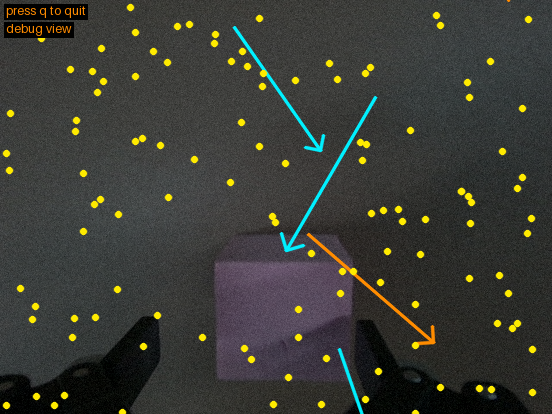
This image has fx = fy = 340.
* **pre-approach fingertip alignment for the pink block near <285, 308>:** 1 cm to the right, 2 cm up
